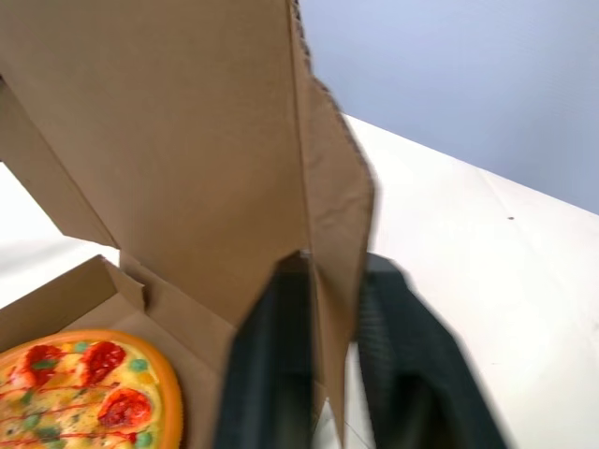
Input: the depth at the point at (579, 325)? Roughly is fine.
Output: Maybe 300 mm.
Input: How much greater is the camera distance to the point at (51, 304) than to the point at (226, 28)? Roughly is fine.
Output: Estimated 188 mm.
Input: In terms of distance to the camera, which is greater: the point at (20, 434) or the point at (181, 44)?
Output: I'd go with the point at (20, 434).
